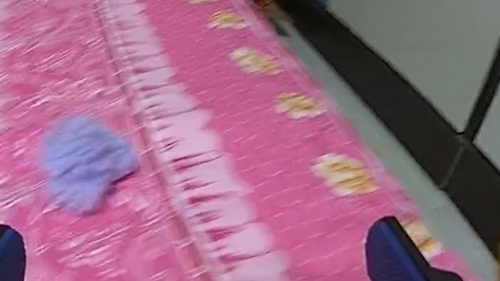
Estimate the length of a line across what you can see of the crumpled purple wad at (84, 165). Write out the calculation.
Real size ≈ 5.8 cm
Opposite edges: (47, 129), (110, 191)
Size in pixels = √((110 − 47)² + (191 − 129)²) = 88 px
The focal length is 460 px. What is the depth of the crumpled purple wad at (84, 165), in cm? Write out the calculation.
Distance from the camera = focal length × real size / size in pixels = 460 × 5.8 / 88 = 30.3 cm
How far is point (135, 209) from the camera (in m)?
0.302
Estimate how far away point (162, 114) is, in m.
0.386
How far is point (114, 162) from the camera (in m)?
0.303
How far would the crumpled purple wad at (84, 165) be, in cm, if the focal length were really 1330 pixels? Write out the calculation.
Distance from the camera = focal length × real size / size in pixels = 1330 × 5.8 / 88 = 87.7 cm
